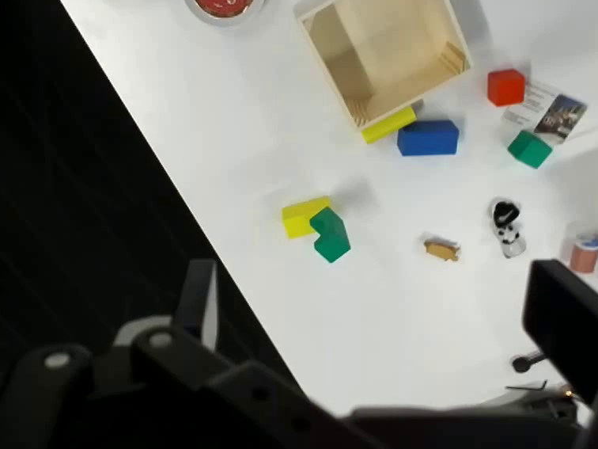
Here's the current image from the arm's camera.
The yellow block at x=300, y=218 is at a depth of 26.9 inches.
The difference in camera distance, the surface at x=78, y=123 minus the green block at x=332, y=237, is 28.9 inches.
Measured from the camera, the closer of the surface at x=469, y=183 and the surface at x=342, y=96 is the surface at x=342, y=96.
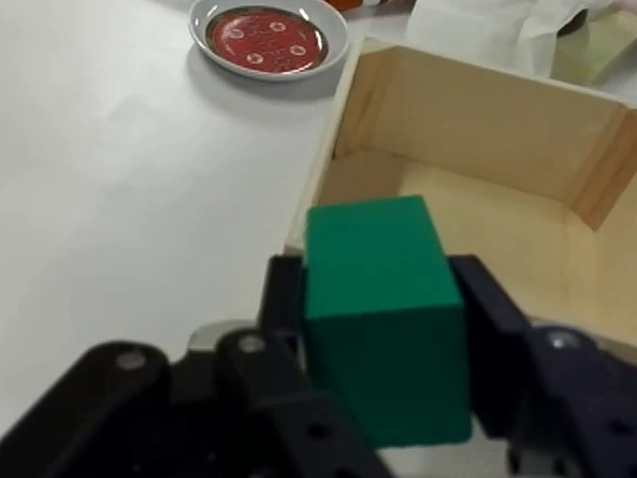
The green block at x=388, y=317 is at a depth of 5.8 inches.
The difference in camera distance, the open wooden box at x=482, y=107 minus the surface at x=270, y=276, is 7.9 inches.
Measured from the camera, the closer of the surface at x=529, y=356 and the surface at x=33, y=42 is the surface at x=529, y=356.
